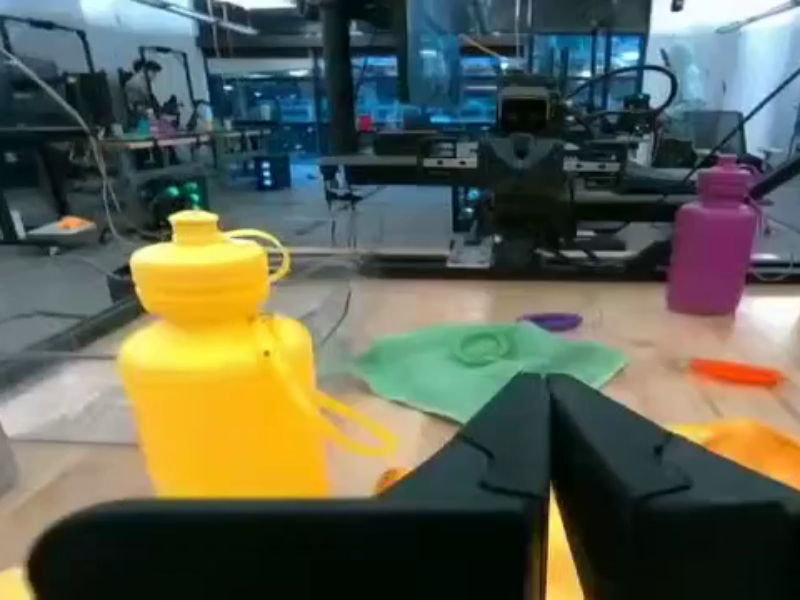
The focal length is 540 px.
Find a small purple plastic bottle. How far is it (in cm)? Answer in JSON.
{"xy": [715, 225], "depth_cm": 54.7}
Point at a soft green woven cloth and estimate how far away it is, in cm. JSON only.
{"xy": [439, 367], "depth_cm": 44.4}
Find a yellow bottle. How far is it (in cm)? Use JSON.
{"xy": [190, 374], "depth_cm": 22.3}
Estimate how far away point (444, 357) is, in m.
0.461
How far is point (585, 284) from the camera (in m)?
0.674
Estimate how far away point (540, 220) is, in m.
0.706
